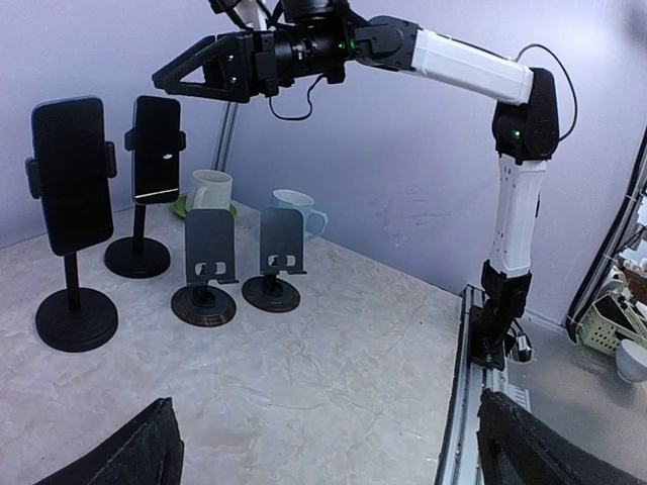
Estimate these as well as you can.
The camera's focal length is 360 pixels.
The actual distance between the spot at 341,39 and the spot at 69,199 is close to 317 millimetres.
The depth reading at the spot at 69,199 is 272 millimetres.
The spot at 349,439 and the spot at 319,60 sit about 406 millimetres from each other.
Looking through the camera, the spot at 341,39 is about 338 millimetres away.
